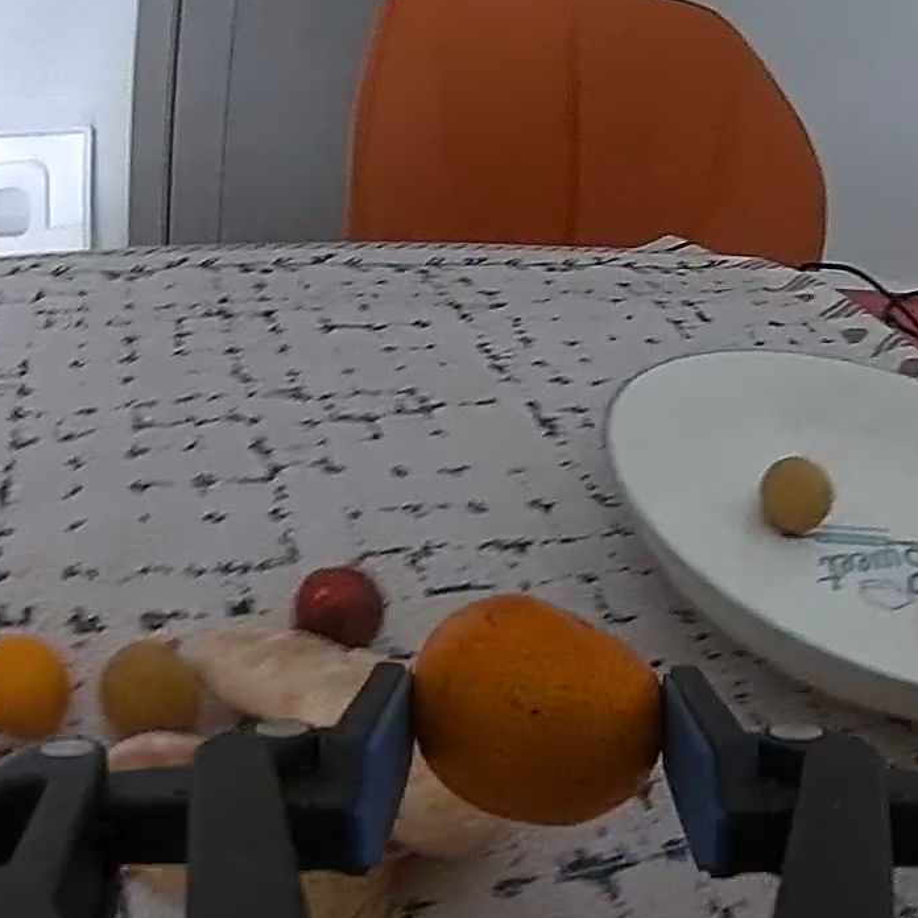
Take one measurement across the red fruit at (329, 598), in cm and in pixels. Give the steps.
Physical size ≈ 2.3 cm
Opposite edges: (299, 587), (383, 618)
Size in the image = √((383 − 299)² + (618 − 587)²) = 90 px
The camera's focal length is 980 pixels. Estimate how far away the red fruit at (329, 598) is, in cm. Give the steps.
Depth = focal length × physical size / size in the image = 980 × 2.3 / 90 = 25.0 cm
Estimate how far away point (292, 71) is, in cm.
157.5
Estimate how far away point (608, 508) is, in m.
0.34
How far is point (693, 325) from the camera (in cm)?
49.7
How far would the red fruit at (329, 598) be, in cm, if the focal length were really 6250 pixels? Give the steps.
Depth = focal length × physical size / size in the image = 6250 × 2.3 / 90 = 159.7 cm
